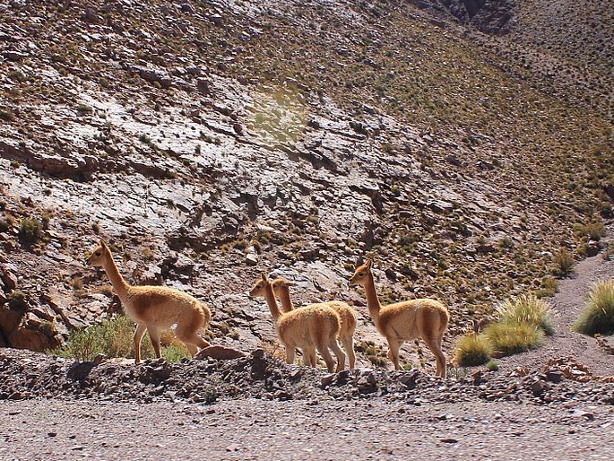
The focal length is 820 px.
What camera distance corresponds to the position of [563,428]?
7010mm

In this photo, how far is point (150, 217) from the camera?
2324 centimetres

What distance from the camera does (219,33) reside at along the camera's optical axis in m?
38.7

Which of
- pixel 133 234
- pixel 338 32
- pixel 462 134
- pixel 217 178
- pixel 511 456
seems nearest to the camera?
pixel 511 456

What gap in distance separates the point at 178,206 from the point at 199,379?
51.7 ft

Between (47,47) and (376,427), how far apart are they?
26890 millimetres

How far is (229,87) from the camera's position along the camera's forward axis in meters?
33.8

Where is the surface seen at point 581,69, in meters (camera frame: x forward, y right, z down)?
(52.63, 17.24, -10.13)

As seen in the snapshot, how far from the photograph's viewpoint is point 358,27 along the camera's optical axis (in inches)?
1892

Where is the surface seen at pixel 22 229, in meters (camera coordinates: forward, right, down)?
(19.90, -6.97, -0.03)

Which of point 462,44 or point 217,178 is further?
point 462,44

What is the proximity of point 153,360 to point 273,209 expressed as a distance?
16.9m

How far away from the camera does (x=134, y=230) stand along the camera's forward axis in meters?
22.3

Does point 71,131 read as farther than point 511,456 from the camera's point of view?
Yes

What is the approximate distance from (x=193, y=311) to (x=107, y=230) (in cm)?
1118

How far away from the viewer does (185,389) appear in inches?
345

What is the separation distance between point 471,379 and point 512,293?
18605 mm

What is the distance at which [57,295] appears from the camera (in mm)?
18453

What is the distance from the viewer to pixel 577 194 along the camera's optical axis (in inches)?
1446

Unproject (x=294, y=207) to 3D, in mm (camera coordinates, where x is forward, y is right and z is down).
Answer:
(26991, -415, -749)

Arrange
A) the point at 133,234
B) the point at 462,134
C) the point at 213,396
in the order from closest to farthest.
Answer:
1. the point at 213,396
2. the point at 133,234
3. the point at 462,134

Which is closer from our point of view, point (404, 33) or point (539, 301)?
point (539, 301)

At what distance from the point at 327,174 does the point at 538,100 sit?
21.0 metres
